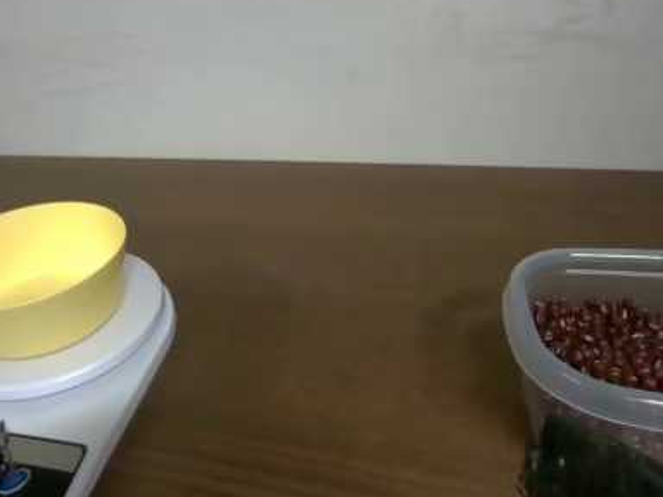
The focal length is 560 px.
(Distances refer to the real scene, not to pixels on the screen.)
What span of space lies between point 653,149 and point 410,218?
263mm

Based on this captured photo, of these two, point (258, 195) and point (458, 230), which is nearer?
point (458, 230)

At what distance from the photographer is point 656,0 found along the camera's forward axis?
0.51 meters

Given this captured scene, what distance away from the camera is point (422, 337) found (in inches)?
14.93

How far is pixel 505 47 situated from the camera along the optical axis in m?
0.55

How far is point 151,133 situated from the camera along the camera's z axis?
0.64 m

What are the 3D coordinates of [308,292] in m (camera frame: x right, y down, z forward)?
(-0.019, 0.033, 0.424)

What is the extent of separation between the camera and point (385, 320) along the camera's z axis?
0.40 meters

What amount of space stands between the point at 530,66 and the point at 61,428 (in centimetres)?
50.6

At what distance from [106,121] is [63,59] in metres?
0.08

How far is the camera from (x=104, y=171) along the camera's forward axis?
0.63 metres

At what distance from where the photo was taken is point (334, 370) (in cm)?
35.4

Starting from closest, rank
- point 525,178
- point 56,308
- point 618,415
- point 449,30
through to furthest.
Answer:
1. point 618,415
2. point 56,308
3. point 449,30
4. point 525,178

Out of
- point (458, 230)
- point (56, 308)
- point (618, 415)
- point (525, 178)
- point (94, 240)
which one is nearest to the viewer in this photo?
point (618, 415)

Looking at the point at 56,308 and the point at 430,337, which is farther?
the point at 430,337

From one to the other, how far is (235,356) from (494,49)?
38.8cm

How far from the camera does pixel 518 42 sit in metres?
0.54

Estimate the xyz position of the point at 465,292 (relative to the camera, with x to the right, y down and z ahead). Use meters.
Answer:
(0.095, 0.032, 0.420)

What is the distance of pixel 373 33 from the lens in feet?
1.82

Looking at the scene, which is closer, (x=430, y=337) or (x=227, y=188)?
(x=430, y=337)

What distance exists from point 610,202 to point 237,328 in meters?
0.36

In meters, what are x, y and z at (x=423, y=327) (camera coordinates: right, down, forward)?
(0.061, 0.053, 0.388)
